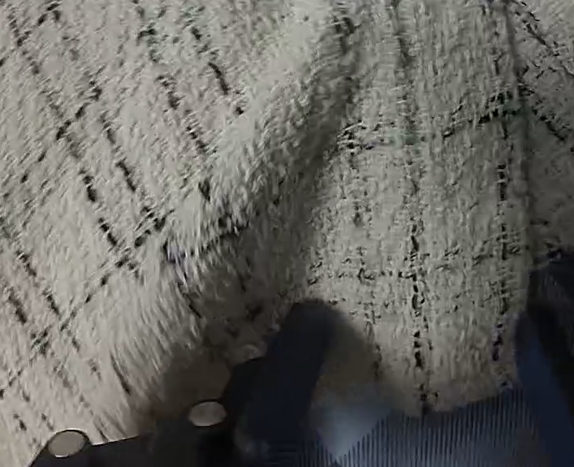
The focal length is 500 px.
Prompt: Please compare the point at 209,439 and the point at 282,309 and say which is nearer to the camera.
Response: point at 209,439

Prompt: What depth would a depth sensor at the camera report for the point at 367,67? Give it in cm. Digits only.
Response: 9

Prompt: Next, the distance between the point at 367,67 and the point at 28,242. Give it in cm. Digits only.
Response: 9

Prompt: Depth estimate for the point at 28,242, please. Give it in cm. Digits only.
Response: 11

